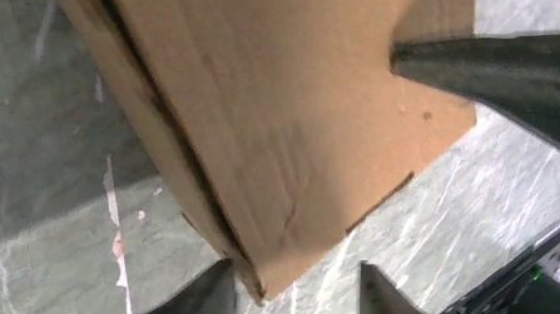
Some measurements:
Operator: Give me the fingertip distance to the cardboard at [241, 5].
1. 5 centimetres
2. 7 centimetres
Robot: 2
